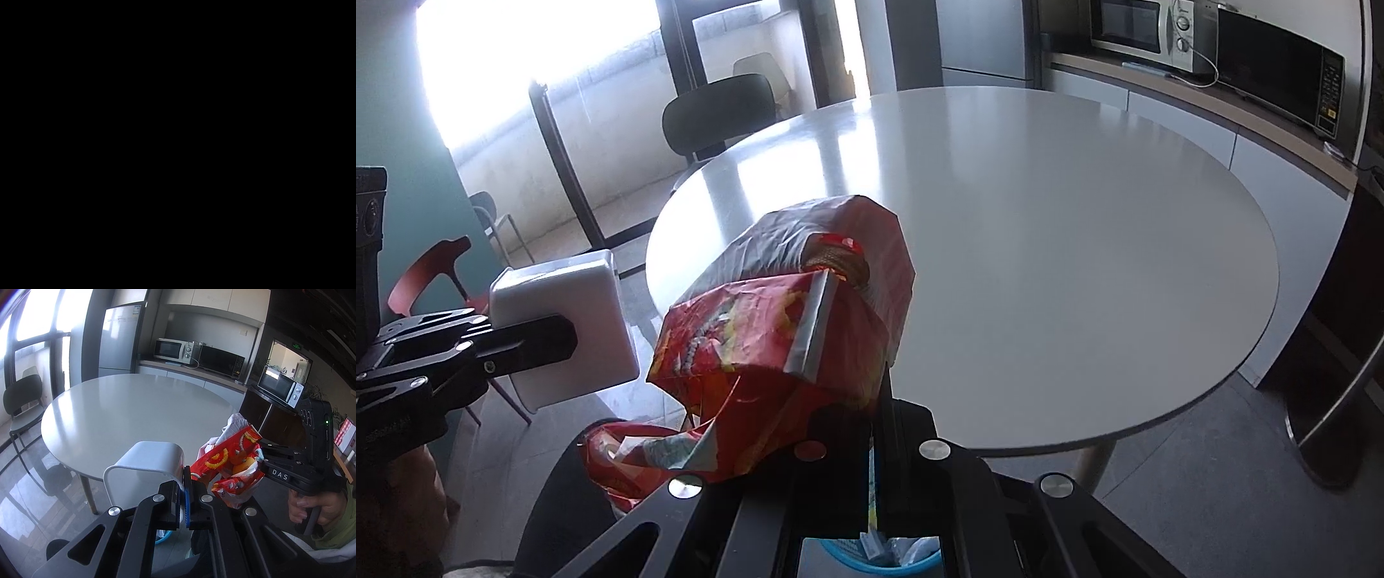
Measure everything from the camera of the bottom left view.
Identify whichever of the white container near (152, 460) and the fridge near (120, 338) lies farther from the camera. fridge
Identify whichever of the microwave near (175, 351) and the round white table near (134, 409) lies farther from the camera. microwave
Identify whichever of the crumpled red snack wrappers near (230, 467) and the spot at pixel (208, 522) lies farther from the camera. crumpled red snack wrappers near (230, 467)
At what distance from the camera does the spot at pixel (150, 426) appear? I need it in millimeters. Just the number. 341
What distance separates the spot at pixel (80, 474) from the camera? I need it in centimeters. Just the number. 19.2
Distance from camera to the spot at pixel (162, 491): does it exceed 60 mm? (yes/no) Yes.
